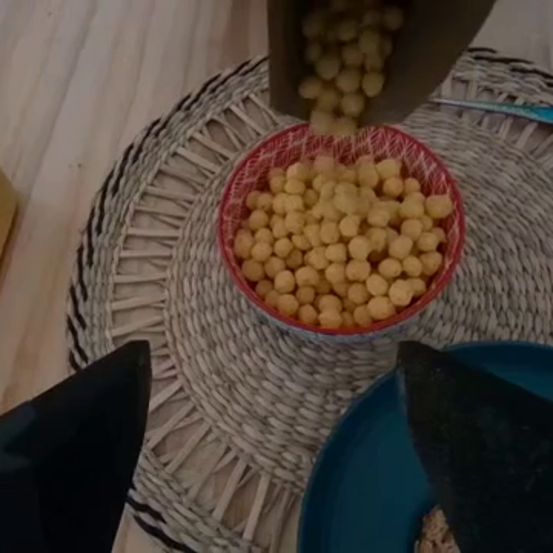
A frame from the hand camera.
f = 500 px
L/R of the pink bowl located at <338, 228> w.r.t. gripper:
Right.
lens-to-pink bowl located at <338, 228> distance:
23.9 cm.
